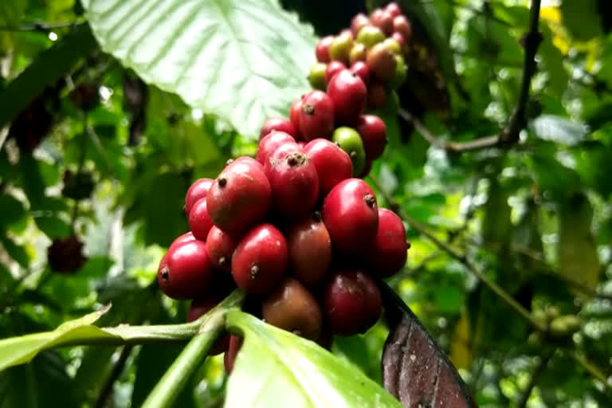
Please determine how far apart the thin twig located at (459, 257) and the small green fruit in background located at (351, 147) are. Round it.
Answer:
16 centimetres
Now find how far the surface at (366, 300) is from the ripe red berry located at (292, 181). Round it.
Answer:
3 centimetres
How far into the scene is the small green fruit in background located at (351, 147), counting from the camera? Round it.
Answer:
22 centimetres
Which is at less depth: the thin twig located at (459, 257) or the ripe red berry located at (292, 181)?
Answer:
The ripe red berry
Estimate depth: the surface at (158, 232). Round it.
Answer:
38 centimetres
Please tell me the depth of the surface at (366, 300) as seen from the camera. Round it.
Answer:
18 centimetres
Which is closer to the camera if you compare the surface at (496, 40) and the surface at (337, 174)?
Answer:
The surface at (337, 174)
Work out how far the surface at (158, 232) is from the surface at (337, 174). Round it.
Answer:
20 centimetres
